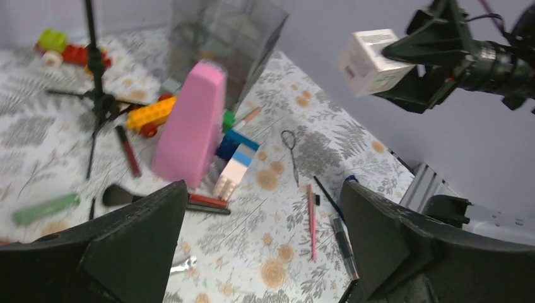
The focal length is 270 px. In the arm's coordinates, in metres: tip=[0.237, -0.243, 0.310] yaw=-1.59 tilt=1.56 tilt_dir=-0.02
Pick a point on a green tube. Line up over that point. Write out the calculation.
Green tube: at (52, 206)
Going straight down, the gripper lands at: (184, 297)
Gap right in the image ≈ -0.191 m
Gap up in the image ≈ 0.087 m
Image right, in the arm's axes = (cos(yaw), sin(yaw)) = (cos(-1.59), sin(-1.59)) = (-0.019, -1.000)
Image up, in the arm's axes = (-sin(yaw), cos(yaw)) = (1.000, -0.019)
Move = gap right × image right + gap up × image up = -0.191 × (-0.019, -1.000) + 0.087 × (1.000, -0.019) = (0.091, 0.189) m
Goal = tip + move = (0.237, -0.243) + (0.091, 0.189) = (0.328, -0.054) m
Length of the move = √(0.091² + 0.189²) = 0.210 m
Lined up before moving (within 0.02 m)? 0.210 ≥ 0.02, so no
